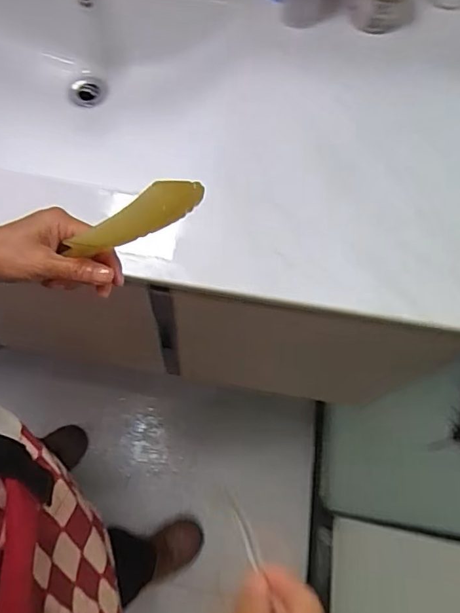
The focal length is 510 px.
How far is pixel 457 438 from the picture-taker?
0.665 meters

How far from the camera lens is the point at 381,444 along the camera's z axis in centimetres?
103.4

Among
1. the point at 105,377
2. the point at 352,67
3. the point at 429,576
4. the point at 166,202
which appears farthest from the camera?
the point at 105,377

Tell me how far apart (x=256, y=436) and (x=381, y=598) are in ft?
1.309

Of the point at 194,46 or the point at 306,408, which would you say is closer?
the point at 194,46

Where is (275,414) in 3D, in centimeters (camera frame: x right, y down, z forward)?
(10.6, 26.1, 132.2)

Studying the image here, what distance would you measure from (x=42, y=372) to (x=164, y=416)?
328 millimetres

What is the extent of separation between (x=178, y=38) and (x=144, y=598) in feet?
3.730

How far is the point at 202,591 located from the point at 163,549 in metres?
0.131

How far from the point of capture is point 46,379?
126.8 centimetres

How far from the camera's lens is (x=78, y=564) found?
2.135ft

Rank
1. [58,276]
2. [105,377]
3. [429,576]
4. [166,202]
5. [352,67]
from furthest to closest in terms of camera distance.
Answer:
[105,377], [429,576], [352,67], [58,276], [166,202]

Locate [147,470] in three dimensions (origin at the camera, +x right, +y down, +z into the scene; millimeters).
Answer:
(-209, 400, 1298)

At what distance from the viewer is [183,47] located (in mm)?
704

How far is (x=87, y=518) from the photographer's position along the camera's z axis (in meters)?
0.697

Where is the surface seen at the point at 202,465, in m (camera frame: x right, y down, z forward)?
(-0.076, 0.387, 1.315)

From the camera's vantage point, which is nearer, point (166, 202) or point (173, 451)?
point (166, 202)

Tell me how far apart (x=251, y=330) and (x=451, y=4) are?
1.705 feet

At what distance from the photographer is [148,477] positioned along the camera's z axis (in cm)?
127.7

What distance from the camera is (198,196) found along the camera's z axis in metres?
0.327

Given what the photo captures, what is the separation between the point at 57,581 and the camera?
2.001 feet

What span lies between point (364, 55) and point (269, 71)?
12.5cm

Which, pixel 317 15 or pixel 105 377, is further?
pixel 105 377
